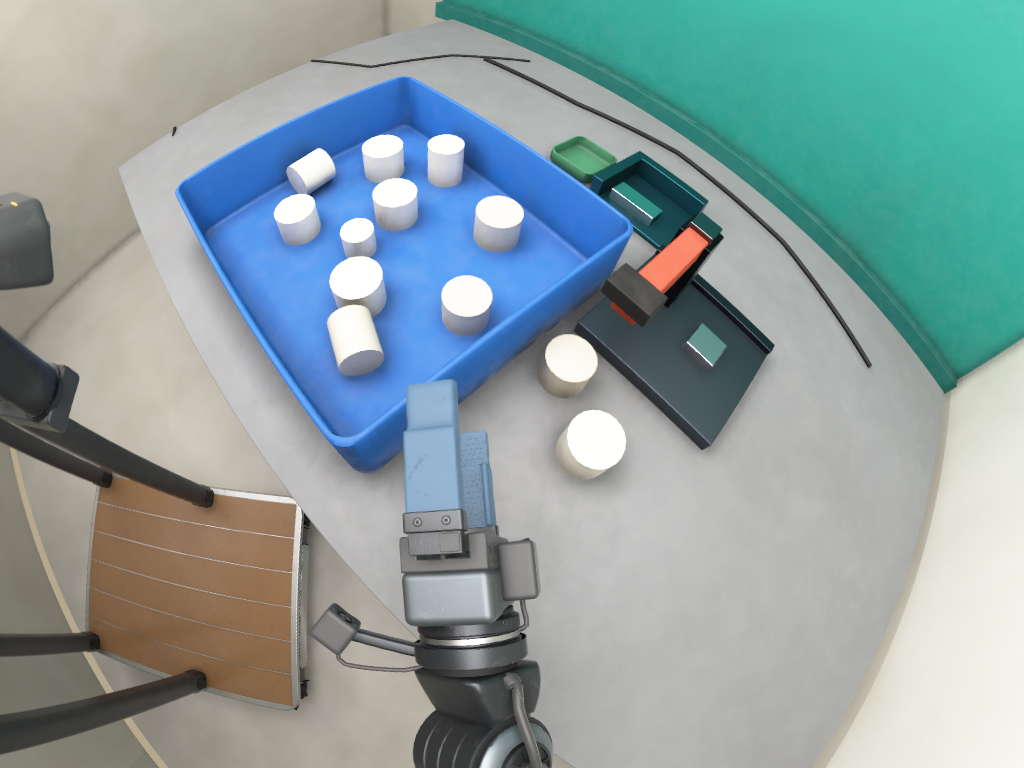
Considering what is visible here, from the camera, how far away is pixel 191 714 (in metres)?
0.779

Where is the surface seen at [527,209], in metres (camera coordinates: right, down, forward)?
(0.025, -0.279, 0.657)

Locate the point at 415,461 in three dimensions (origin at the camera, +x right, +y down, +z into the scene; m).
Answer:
(-0.050, 0.041, 0.222)

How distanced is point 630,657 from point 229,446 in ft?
4.126

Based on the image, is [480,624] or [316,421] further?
[316,421]

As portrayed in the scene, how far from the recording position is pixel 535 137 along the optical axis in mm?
771

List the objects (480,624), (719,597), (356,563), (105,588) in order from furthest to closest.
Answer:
(105,588), (719,597), (356,563), (480,624)

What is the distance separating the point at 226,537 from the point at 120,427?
27.65 inches

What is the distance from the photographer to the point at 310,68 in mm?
830

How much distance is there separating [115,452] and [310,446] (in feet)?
1.699

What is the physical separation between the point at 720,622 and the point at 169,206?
1118 mm

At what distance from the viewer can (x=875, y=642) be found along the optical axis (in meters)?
0.442

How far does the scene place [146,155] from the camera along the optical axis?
2.138 feet

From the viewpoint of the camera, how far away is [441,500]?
21.2 centimetres

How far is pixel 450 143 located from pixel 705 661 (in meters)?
0.819

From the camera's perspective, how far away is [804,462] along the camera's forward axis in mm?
556

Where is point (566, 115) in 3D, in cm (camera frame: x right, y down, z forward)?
(12.0, -59.0, 82.7)

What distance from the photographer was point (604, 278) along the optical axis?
58.7cm

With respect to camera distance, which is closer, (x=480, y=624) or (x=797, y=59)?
(x=480, y=624)

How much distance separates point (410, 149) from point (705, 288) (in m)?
0.563

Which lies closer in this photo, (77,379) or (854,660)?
(77,379)

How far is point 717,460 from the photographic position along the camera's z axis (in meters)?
0.538

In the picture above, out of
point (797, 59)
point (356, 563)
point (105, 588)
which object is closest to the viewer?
point (356, 563)
